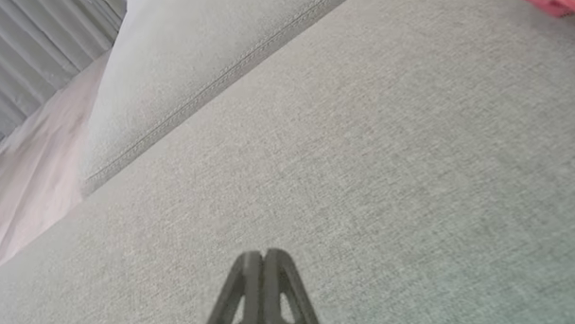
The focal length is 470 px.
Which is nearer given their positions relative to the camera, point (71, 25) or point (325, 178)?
point (325, 178)

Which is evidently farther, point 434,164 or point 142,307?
point 142,307

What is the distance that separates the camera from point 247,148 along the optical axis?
27.8 centimetres

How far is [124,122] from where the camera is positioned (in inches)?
24.04

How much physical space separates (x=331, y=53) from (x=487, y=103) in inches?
5.47

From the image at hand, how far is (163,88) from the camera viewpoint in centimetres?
60.4

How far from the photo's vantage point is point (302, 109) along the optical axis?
10.81 inches

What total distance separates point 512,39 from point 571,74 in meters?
0.04

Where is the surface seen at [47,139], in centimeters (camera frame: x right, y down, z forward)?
(-136.0, -12.9, 260.3)

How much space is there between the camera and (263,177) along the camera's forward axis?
0.800 feet

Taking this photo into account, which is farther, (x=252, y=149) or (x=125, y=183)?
(x=125, y=183)

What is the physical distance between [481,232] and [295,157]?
0.354 feet

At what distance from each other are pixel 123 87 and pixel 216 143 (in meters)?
0.44

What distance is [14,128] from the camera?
363.9cm

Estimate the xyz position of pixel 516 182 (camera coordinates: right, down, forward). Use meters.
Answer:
(0.077, 0.007, 0.162)

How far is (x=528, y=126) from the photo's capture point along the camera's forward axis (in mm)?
177

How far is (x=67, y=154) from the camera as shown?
84.22 inches

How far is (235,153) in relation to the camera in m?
0.28

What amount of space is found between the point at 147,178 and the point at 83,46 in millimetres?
3539

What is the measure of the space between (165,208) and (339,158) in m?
0.12

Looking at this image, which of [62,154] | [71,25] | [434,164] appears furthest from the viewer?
[71,25]

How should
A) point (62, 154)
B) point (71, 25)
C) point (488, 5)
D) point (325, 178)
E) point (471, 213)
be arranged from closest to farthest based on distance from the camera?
point (471, 213), point (325, 178), point (488, 5), point (62, 154), point (71, 25)

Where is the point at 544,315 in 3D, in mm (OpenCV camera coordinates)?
(71, 42, 127)
